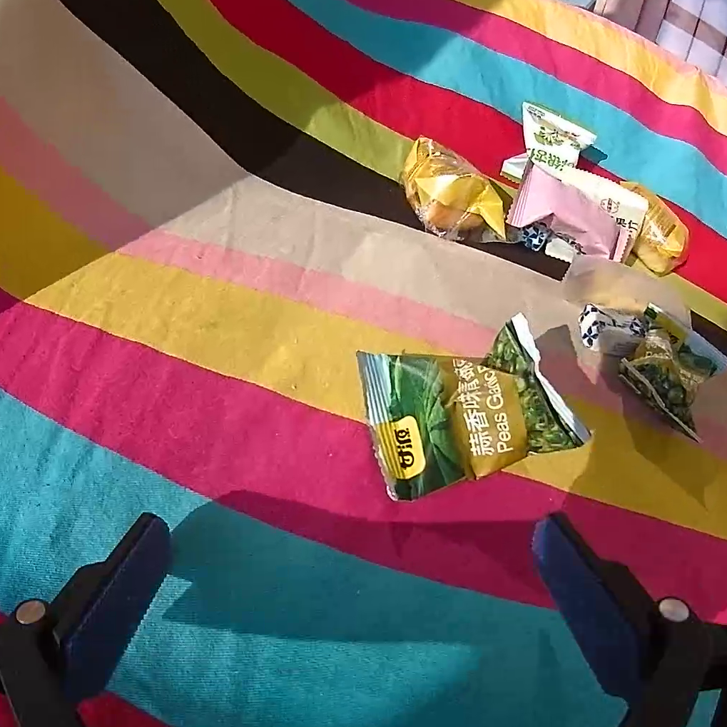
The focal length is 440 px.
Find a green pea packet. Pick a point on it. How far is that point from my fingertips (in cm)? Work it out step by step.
Where the fingertips would meet: pixel (353, 511), depth ≈ 13.1 cm
Green pea packet: pixel (445, 420), depth ≈ 12.9 cm
Forward = object depth − fingertip depth = 12.9 − 13.1 = -0.2 cm
Right of the fingertips ≈ 2.7 cm
Down from the fingertips ≈ -2.8 cm
Straight-line distance = √(forward² + right² + down²) = √((-0.2)² + 2.7² + (-2.8)²) = 3.9 cm
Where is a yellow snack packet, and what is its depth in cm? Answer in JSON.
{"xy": [453, 198], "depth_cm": 20.0}
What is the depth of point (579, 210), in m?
0.20
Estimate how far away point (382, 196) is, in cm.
23.4
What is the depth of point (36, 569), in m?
0.10
